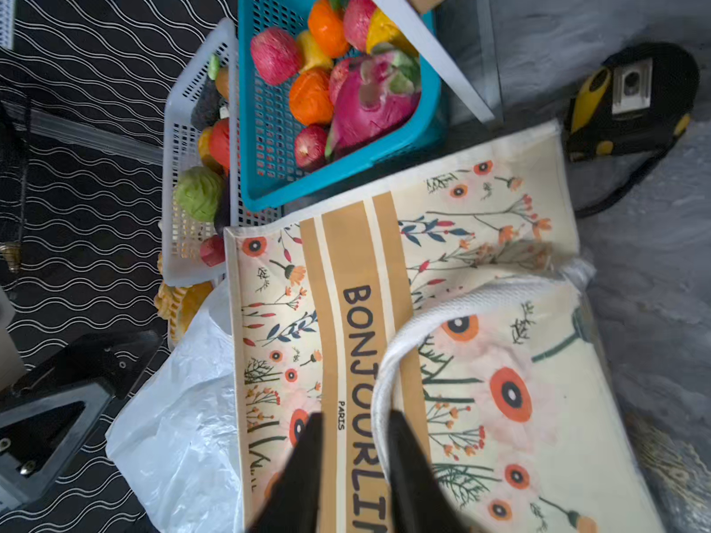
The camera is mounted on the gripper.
lens-to-point at x=186, y=500 distance	416 millimetres
the point at x=363, y=229 range from camera	261 millimetres
the point at x=438, y=136 camera range	280 millimetres
the point at x=363, y=229 to the point at x=436, y=369 dist	121 millimetres
